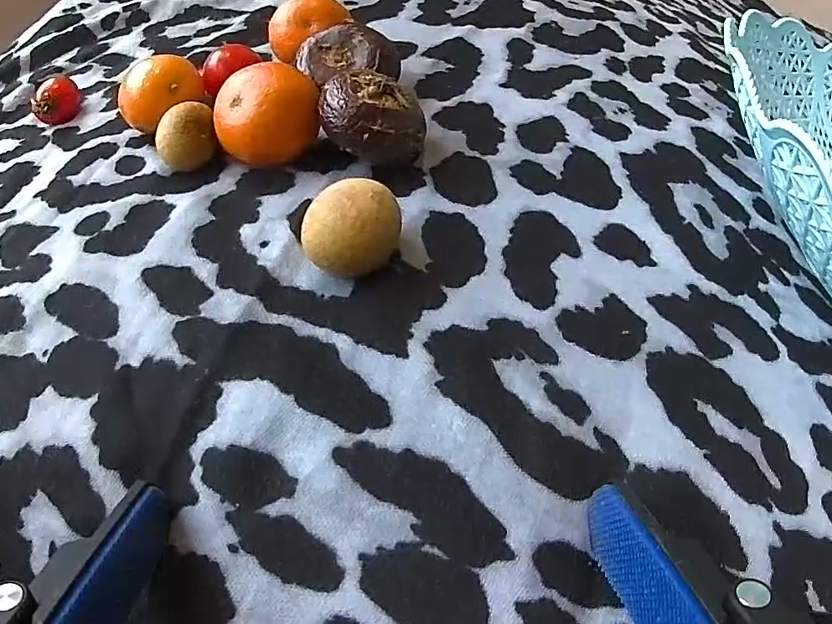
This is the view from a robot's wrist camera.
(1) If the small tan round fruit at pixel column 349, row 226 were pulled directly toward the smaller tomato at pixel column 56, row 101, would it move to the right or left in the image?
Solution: Left.
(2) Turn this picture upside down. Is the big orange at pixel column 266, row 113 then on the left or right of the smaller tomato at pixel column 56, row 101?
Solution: Left.
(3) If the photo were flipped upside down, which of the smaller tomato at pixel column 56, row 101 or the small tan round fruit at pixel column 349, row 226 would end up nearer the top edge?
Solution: The small tan round fruit.
